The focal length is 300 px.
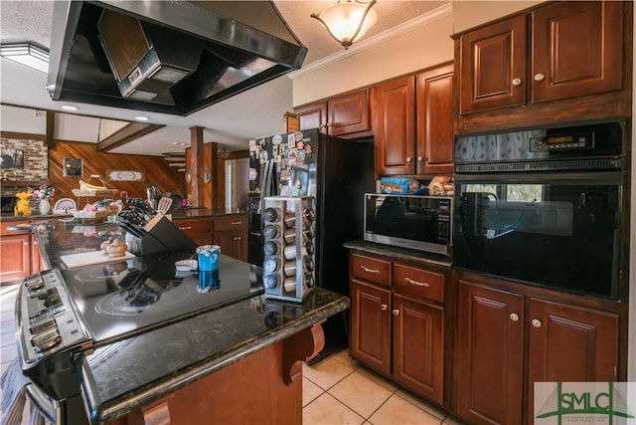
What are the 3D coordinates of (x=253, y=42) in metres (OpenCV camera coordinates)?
(-0.22, -0.57, 1.00)

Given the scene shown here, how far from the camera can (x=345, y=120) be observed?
2.55 meters

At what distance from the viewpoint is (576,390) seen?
127 cm

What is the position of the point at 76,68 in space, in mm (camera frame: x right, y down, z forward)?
(-1074, -640, 1322)

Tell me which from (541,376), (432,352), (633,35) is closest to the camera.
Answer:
(633,35)

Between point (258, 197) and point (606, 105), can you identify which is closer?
point (606, 105)

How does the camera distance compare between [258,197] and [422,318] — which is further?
[258,197]

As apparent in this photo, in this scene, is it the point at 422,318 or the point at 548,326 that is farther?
the point at 422,318

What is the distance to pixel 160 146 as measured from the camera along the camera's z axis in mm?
7961

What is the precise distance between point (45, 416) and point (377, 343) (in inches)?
67.2

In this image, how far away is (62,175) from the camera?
24.5ft

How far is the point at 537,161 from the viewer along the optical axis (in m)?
1.34

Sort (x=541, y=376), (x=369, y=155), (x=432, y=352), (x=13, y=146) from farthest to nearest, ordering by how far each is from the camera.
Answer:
(x=13, y=146), (x=369, y=155), (x=432, y=352), (x=541, y=376)

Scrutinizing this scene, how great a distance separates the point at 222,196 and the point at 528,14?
27.8ft

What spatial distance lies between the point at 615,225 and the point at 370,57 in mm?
1942

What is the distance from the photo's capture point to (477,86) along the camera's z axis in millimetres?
1544

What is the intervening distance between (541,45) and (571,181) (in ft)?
2.09

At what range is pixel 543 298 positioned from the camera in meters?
1.35

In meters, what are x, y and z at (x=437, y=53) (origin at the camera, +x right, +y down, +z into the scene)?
(0.81, -1.08, 2.02)

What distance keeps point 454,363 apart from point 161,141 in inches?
298

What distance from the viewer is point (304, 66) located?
2.80m

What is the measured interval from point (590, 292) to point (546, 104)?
0.83 m

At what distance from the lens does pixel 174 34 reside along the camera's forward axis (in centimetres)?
106
